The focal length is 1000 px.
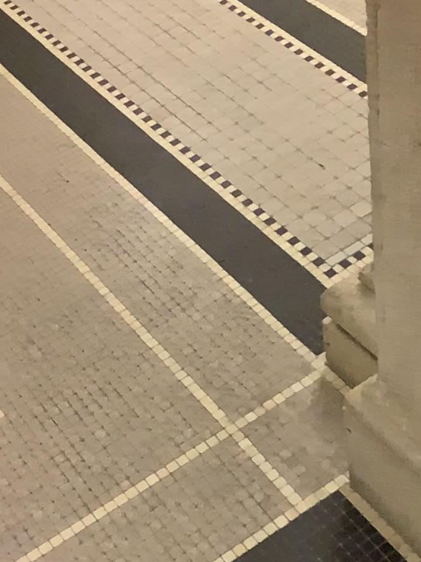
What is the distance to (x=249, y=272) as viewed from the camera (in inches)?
77.1

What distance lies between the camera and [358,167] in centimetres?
211

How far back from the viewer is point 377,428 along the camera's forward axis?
1.40m

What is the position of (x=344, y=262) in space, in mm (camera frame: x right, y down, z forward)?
(255, -35, 1919)

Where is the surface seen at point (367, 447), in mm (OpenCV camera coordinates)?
(233, 245, 1465)

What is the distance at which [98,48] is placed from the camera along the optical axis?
8.63 feet

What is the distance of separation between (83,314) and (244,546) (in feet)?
2.02

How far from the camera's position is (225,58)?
2.52 m

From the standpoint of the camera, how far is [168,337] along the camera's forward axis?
1870mm

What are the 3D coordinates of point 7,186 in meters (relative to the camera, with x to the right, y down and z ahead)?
(-0.44, -0.21, 2.27)

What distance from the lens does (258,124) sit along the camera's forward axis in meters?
2.30

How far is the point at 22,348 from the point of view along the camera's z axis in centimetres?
190

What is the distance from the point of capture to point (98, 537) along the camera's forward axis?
1.58 meters
